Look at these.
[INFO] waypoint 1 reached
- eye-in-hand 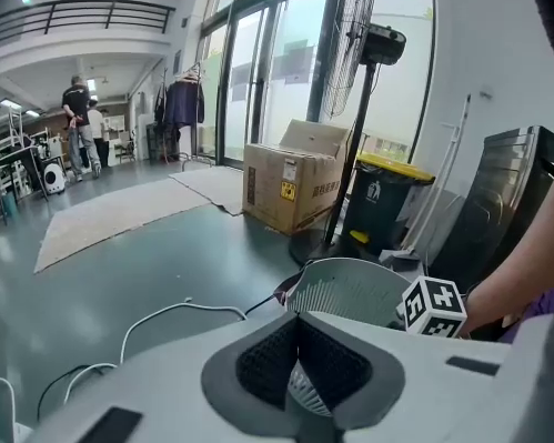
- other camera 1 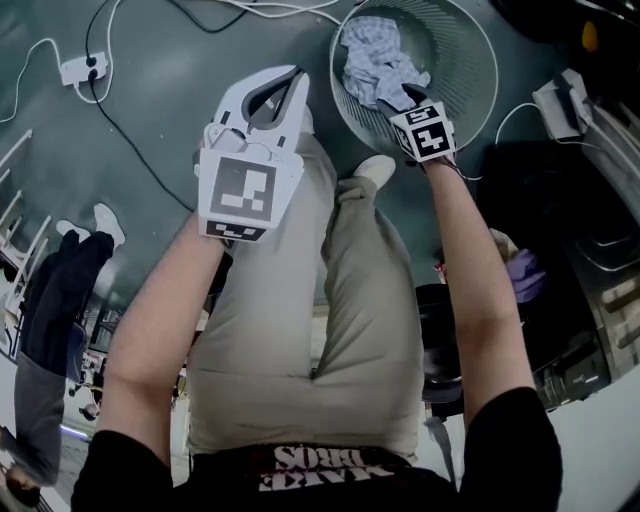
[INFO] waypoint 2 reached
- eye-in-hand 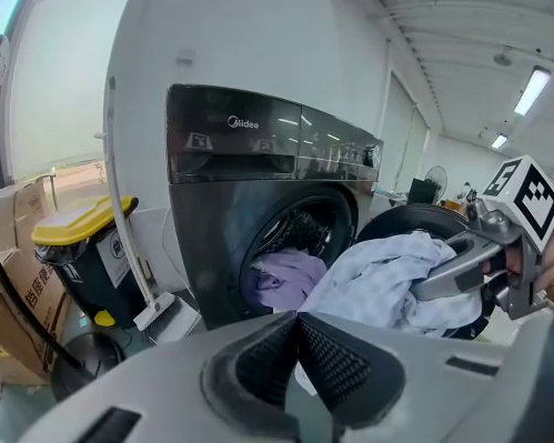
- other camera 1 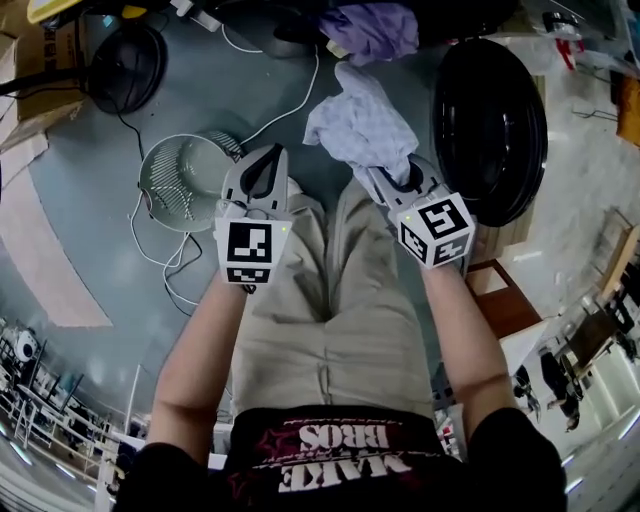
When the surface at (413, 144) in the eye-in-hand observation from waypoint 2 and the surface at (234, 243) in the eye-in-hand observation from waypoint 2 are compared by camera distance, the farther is the surface at (413, 144) in the eye-in-hand observation from waypoint 2.
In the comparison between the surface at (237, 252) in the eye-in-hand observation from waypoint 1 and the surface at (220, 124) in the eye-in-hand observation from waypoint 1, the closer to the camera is the surface at (237, 252) in the eye-in-hand observation from waypoint 1.
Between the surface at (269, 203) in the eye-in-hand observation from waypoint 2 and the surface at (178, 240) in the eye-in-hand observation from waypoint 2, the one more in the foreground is the surface at (178, 240) in the eye-in-hand observation from waypoint 2.
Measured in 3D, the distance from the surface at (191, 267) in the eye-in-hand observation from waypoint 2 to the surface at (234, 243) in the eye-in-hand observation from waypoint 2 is 87 mm.
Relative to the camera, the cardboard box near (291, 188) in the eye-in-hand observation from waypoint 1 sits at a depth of 878 mm.
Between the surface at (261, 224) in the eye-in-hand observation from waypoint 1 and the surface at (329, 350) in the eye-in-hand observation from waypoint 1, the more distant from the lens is the surface at (261, 224) in the eye-in-hand observation from waypoint 1.
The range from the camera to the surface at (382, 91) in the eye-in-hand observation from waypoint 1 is 1064 mm.
